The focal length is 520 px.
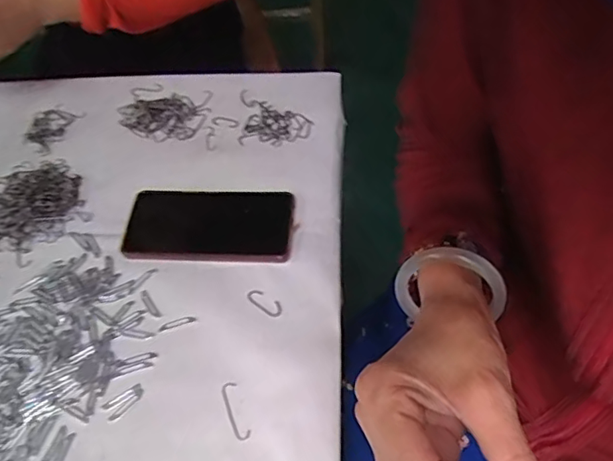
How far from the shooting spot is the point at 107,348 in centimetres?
45.5

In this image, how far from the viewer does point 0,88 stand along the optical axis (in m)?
0.620

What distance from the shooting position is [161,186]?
54.3 centimetres

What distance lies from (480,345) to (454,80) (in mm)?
163

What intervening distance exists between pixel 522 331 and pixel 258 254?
242mm

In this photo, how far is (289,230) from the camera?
50.4 centimetres

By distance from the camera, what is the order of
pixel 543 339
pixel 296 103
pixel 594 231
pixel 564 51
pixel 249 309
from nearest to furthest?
pixel 564 51 → pixel 594 231 → pixel 543 339 → pixel 249 309 → pixel 296 103

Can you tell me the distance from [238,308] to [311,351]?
7.9 centimetres

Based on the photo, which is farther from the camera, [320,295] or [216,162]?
[216,162]

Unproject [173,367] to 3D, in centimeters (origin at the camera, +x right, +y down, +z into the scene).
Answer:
(-11.4, 11.8, 44.6)

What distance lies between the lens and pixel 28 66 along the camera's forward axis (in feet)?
1.933

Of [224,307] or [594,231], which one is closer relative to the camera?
[594,231]

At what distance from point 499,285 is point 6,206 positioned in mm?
478

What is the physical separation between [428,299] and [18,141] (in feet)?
1.733

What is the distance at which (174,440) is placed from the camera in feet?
1.363

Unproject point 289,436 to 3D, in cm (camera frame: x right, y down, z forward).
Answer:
(-1.3, 16.1, 40.7)

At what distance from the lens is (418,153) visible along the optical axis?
15.62 inches

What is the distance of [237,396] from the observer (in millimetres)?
429

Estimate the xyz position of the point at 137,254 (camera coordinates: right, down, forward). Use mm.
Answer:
(-163, 23, 500)

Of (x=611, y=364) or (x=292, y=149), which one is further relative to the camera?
(x=292, y=149)

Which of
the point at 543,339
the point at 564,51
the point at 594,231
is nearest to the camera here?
the point at 564,51

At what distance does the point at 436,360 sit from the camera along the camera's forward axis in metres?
0.235

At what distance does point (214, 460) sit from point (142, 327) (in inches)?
5.30
